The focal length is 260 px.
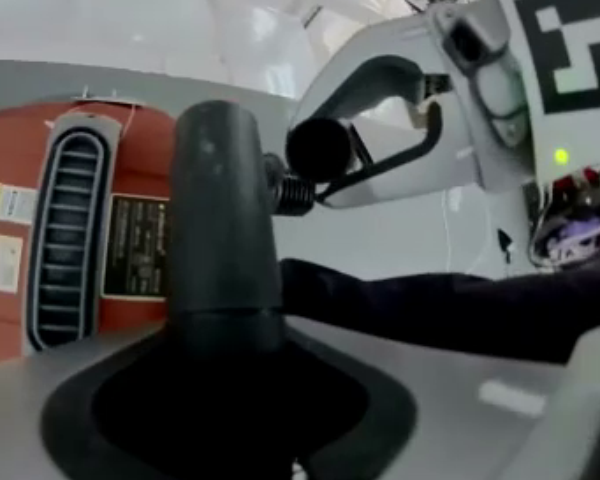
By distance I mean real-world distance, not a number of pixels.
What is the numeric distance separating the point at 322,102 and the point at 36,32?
3.237 feet

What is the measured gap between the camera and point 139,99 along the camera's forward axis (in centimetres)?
49.8

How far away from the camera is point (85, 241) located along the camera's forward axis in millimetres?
85

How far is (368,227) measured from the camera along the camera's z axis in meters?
0.948

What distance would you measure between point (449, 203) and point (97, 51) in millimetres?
1638

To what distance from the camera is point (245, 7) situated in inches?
35.63

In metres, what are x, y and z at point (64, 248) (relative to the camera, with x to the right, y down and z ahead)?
(-0.092, 0.008, 0.079)

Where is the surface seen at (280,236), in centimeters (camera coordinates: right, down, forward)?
(-5.1, -0.9, 72.5)

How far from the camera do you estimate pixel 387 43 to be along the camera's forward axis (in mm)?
129

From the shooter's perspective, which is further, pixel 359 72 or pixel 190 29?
pixel 190 29

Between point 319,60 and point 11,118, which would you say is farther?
point 319,60

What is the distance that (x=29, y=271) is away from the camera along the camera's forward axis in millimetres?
71

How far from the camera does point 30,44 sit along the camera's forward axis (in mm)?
370

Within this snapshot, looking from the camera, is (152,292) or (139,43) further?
(139,43)

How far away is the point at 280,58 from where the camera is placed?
96.2 centimetres

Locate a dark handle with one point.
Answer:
(222, 203)

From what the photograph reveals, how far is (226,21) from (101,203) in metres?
1.161

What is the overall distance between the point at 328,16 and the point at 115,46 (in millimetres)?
1104
